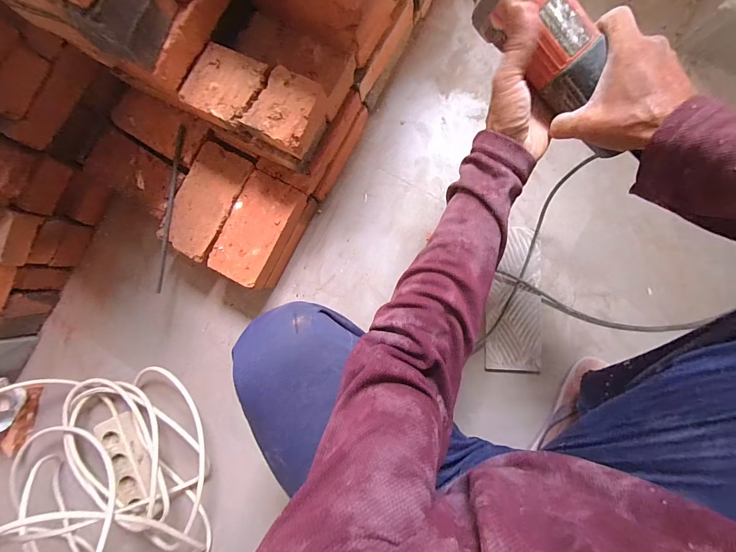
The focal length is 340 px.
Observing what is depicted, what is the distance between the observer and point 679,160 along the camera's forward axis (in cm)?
27.7

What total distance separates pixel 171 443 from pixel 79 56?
0.69 m

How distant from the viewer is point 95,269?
725mm

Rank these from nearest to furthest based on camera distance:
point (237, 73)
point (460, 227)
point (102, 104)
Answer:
point (460, 227) → point (237, 73) → point (102, 104)

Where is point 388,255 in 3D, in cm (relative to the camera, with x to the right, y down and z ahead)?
(4.0, -3.9, 64.6)

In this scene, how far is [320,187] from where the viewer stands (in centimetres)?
62.6

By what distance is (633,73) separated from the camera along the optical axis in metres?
0.28

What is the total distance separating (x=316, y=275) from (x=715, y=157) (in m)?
0.55

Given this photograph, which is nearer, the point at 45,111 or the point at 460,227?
the point at 460,227

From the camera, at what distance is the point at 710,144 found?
25.5 centimetres

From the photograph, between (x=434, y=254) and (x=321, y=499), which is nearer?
(x=321, y=499)

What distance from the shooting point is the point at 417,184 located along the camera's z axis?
2.110 feet

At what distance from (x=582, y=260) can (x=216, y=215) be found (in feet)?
2.15

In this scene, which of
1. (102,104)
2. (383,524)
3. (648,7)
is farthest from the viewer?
(648,7)

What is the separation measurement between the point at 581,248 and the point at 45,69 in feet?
3.05

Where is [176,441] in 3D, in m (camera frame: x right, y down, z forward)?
(-0.368, 0.318, 0.651)

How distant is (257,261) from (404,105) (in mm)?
410

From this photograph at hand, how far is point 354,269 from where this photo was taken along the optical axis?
25.73 inches

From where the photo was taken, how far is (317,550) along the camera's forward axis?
0.542 feet

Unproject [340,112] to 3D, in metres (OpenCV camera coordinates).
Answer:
(-0.046, -0.277, 0.574)

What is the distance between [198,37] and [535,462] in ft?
2.19

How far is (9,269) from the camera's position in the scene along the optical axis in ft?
1.97

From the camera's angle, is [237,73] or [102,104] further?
[102,104]
